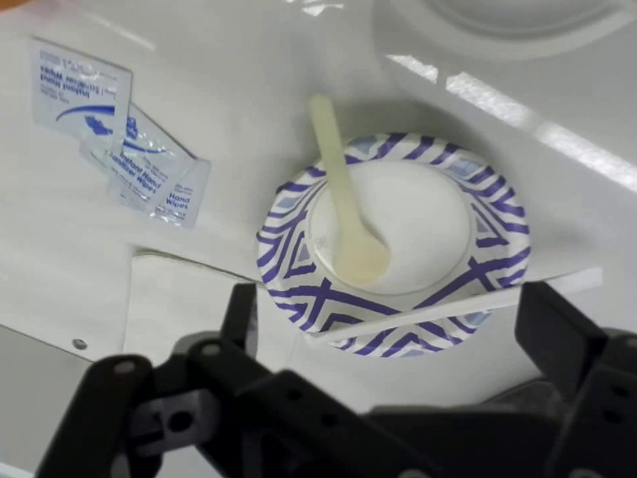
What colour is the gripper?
Black

The spot at (434, 312) — depth? Round it.
Roughly 29 cm from the viewpoint.

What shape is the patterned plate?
The patterned plate is round.

Find the distance between the spot at (168, 306) and the spot at (434, 312). Round it.
Just about 19 cm.

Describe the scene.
A patterned paper plate sits on a white surface with a pale spoon and a thin white stick-like item lying across it. Some hand wipe packets lie to the upper left, and a flat white item is partly under the plate. Black gripper parts show along the bottom.

Is the spot at (421, 212) farther from the camera than the spot at pixel (510, 197), or is it the other way around?
The spot at (421, 212) is the more distant one.

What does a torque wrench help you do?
It helps you tighten a bolt or nut to a set torque.

